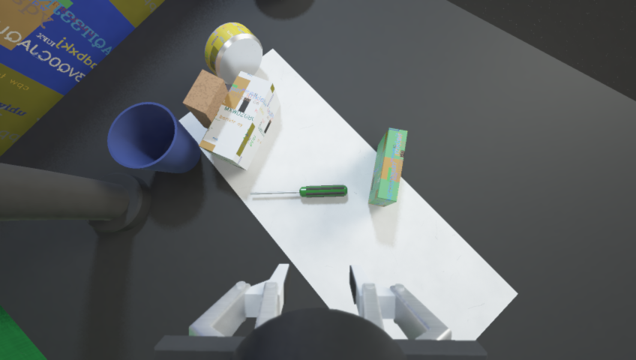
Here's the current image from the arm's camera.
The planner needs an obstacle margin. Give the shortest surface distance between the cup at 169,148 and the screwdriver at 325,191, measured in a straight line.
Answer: 10.2 centimeters
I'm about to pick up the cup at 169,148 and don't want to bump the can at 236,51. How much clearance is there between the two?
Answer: 8.8 centimeters
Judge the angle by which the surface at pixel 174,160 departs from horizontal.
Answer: 80 deg
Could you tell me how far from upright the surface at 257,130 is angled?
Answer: 0 deg
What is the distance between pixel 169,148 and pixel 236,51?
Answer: 16.7 centimeters
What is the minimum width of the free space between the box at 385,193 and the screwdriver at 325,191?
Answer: 3.3 centimeters
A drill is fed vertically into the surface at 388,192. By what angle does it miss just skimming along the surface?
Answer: 90 deg
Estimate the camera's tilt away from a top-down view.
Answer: 12 deg
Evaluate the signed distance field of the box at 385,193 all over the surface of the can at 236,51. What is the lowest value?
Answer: 23.5 centimeters
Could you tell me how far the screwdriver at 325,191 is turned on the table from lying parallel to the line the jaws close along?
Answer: 2 deg
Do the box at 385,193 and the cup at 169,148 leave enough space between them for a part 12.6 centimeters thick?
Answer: Yep
